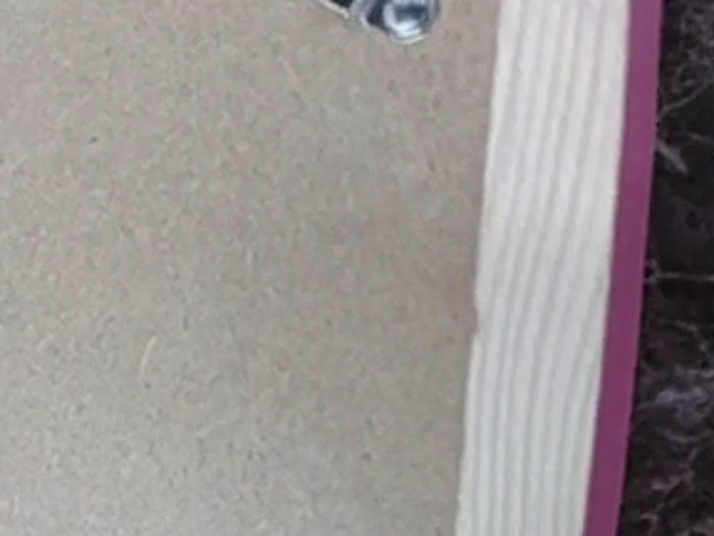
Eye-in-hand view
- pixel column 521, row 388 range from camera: 3.7 inches
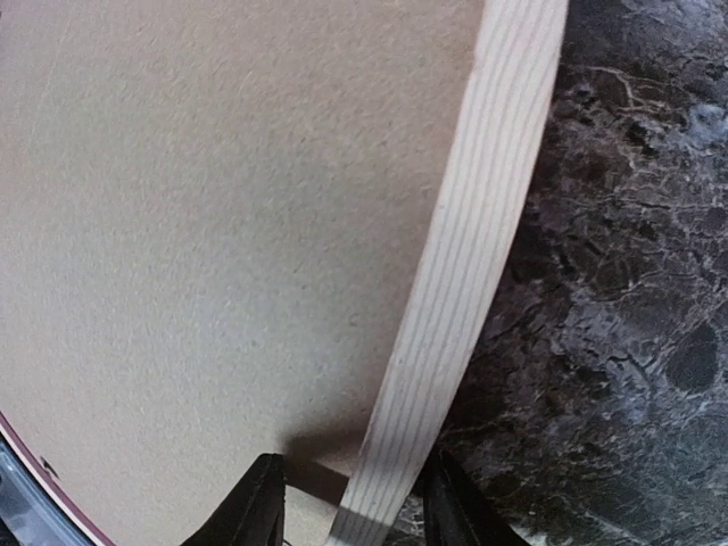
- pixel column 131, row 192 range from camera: 4.3 inches
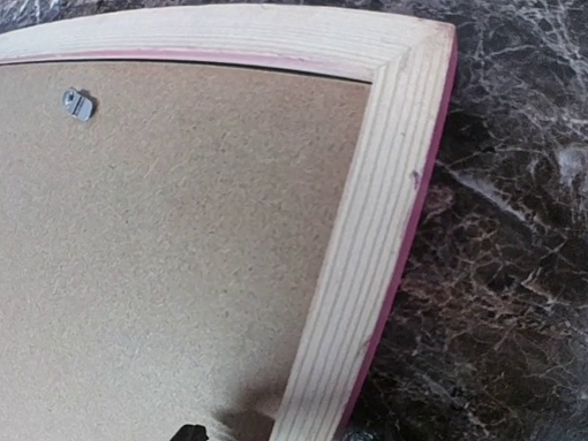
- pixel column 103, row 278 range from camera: 4.9 inches
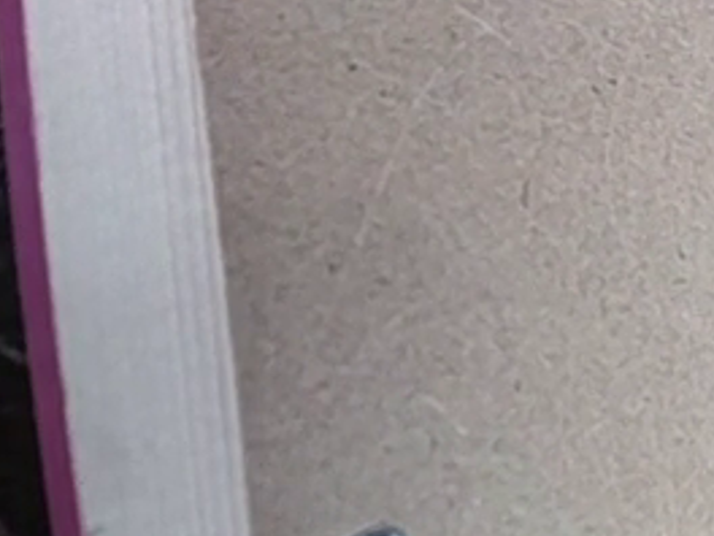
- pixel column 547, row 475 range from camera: 4.2 inches
